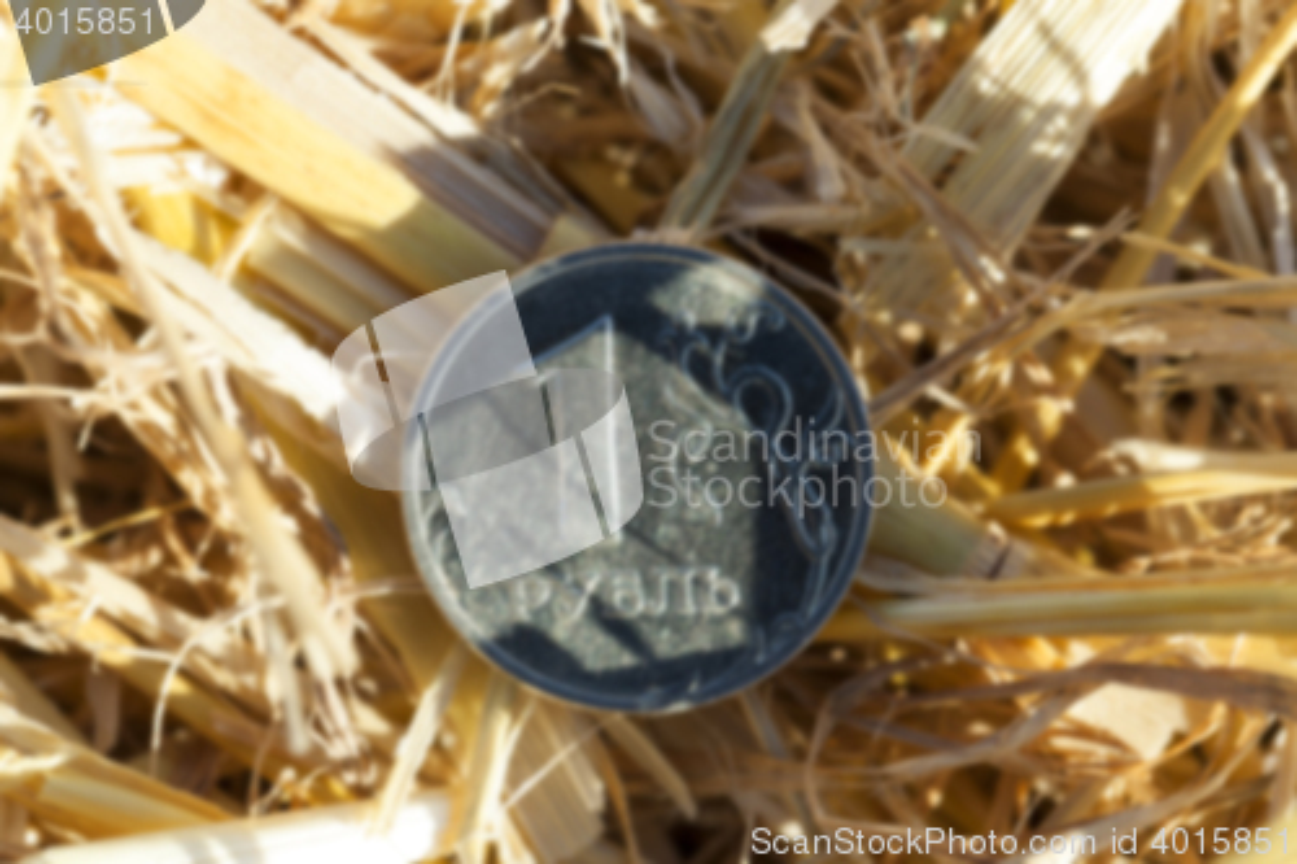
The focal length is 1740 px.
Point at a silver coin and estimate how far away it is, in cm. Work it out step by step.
Location: (701, 489)
Endpoints: (608, 707), (743, 265)
Apparent size = √((743 - 608)² + (707 - 265)²) = 462 px
Actual size ≈ 2.0 cm
Depth = focal length · actual size / apparent size = 1740 · 2.0 / 462 = 7.5 cm
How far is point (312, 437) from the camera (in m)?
0.076
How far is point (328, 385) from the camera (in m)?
0.075
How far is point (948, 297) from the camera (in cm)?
8.1
